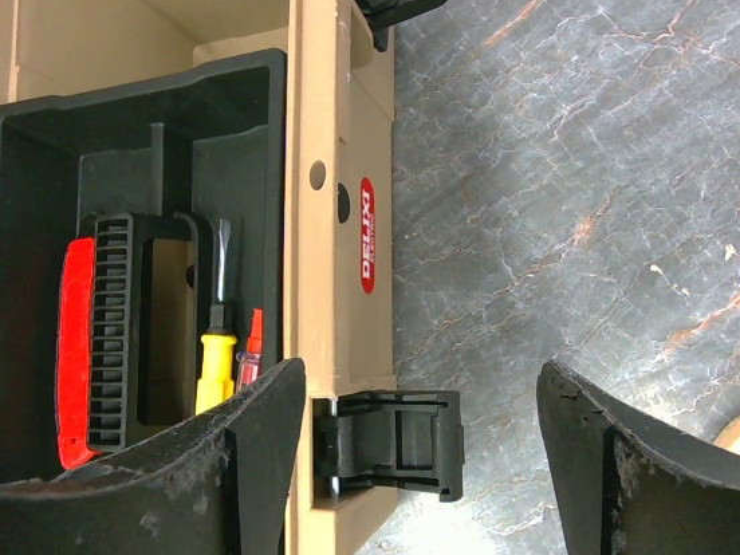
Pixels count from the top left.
Relative to the gripper, the tool box at (x=243, y=110) is on the left.
Measured against the claw, the black latch at (x=389, y=439) lies left.
The approach depth from the fingertips to the black latch at (x=389, y=439) is about 3.8 cm.
The tool box at (x=243, y=110) lies ahead of the gripper tips, along the gripper axis, by 19.2 cm.
